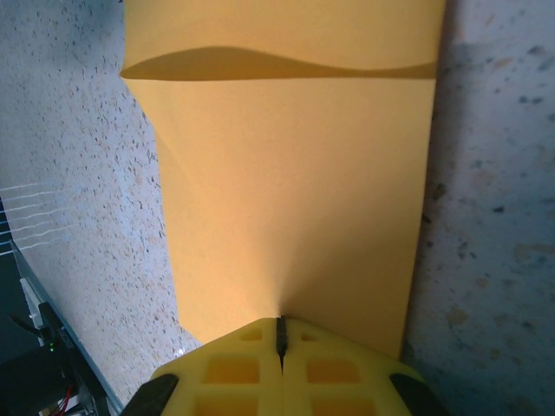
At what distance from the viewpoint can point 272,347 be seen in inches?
2.86

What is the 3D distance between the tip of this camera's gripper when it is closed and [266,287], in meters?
0.01

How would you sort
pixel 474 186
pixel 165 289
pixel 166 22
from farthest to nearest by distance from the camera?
pixel 165 289
pixel 166 22
pixel 474 186

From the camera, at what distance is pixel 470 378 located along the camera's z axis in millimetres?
61

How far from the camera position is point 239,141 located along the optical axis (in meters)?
0.09

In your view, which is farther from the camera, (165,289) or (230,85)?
(165,289)

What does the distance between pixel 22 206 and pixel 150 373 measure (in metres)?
0.32

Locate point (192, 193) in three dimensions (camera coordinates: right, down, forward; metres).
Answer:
(-0.028, -0.006, 0.111)

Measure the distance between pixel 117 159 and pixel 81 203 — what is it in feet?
0.27

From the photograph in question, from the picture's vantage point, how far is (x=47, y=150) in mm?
238

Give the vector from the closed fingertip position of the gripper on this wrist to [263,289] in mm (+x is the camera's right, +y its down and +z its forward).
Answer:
(-6, -13, 3)

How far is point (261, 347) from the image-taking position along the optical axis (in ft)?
0.24

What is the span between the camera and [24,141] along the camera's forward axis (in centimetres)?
28.6

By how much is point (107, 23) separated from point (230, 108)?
79mm

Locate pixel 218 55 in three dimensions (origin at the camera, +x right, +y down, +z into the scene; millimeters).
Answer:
(-15, -39, 85)

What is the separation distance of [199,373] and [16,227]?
0.56 m

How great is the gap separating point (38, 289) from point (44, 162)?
0.32m

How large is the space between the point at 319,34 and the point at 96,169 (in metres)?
0.15

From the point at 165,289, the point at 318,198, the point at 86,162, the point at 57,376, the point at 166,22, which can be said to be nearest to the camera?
the point at 318,198

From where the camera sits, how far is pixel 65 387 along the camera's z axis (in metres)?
0.36

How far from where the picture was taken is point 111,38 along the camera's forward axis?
0.413 ft

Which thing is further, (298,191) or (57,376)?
(57,376)

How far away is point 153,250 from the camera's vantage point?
5.80 inches

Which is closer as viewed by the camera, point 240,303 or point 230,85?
point 230,85

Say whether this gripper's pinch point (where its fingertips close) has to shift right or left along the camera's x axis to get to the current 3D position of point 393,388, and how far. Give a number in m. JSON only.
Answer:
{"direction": "right", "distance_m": 0.018}

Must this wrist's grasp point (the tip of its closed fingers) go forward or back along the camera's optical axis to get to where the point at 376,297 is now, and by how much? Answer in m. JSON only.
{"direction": "back", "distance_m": 0.024}

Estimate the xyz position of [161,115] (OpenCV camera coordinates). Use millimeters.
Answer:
(-38, -32, 111)
